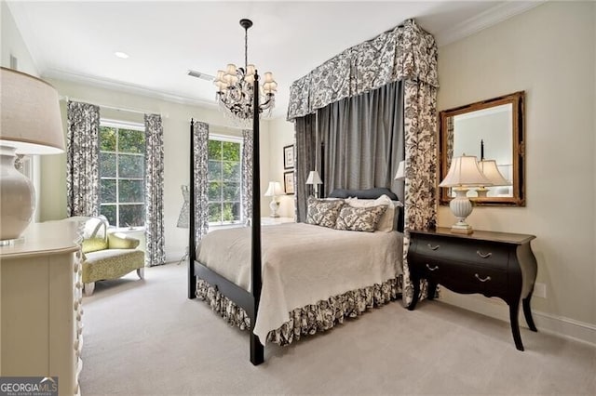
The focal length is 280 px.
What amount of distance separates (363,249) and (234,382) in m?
1.48

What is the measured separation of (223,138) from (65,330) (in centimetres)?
473

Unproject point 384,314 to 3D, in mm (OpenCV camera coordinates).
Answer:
(799, 1084, 2596)

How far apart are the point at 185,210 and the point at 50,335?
12.5ft

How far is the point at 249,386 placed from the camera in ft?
5.40

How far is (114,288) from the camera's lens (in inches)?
134

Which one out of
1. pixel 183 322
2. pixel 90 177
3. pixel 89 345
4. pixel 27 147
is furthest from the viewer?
pixel 90 177

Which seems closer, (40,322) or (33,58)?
(40,322)

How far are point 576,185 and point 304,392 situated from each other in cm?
247

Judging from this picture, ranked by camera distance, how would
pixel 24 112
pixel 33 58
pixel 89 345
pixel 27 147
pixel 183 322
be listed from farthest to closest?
pixel 33 58
pixel 183 322
pixel 89 345
pixel 27 147
pixel 24 112

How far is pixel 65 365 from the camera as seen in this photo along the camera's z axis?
975mm

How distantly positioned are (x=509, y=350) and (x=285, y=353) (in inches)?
62.5

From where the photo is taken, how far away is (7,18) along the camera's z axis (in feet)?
8.00

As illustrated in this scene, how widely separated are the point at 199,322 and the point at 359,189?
240cm

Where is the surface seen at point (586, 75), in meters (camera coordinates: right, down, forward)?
(2.15, -0.92, 2.09)

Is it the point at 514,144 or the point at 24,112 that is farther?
the point at 514,144

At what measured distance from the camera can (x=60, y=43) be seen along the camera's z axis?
307cm

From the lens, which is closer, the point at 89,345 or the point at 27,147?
the point at 27,147

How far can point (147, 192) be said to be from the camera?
443cm

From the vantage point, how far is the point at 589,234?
2.09 metres

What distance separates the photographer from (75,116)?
3852mm

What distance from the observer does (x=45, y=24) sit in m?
2.74

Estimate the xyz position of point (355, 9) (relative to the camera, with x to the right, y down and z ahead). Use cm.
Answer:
(52, -173, 256)
